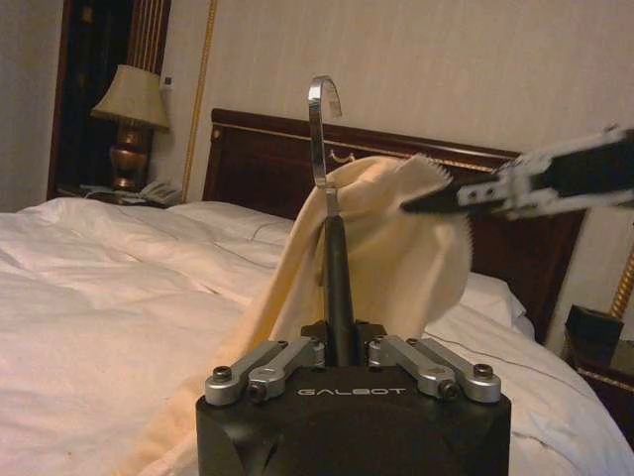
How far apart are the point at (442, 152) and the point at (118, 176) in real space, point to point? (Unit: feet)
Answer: 6.4 feet
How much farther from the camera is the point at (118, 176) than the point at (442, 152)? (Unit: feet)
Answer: 2.3 feet
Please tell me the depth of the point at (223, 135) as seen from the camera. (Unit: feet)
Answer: 7.5 feet
